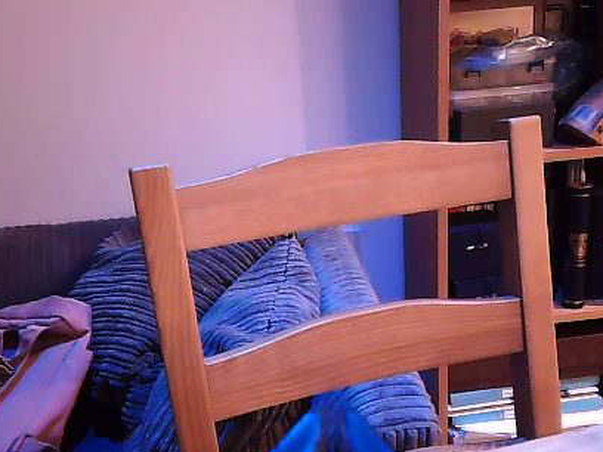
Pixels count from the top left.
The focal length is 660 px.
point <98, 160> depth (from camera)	131 cm
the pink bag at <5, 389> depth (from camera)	76 cm
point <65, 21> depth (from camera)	124 cm
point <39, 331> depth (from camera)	80 cm
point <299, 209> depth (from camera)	47 cm
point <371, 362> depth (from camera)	51 cm
